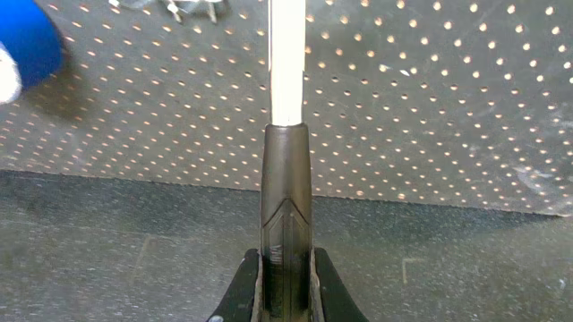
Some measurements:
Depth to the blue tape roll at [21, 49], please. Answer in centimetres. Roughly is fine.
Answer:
Roughly 22 centimetres.
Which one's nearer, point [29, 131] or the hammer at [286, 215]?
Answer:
The hammer at [286, 215] is nearer.
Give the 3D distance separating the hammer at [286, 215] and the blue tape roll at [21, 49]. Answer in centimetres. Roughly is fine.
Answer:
26 centimetres or so.
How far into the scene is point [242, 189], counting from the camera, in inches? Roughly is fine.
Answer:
Approximately 15 inches.
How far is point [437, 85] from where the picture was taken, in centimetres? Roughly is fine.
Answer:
Around 24 centimetres.
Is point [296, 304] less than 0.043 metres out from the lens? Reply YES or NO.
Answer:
NO
